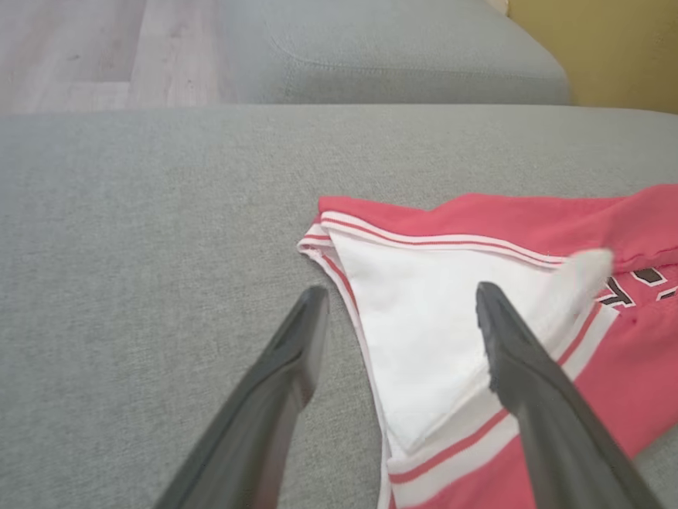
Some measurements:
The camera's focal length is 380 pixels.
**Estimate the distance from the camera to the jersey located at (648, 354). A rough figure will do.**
around 17 centimetres

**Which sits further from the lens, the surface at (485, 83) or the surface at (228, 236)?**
the surface at (485, 83)

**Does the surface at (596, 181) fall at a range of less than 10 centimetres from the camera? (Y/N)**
N

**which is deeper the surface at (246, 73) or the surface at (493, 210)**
the surface at (246, 73)

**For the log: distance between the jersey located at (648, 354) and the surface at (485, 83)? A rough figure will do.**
around 52 centimetres

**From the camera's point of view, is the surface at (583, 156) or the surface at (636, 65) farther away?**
the surface at (636, 65)

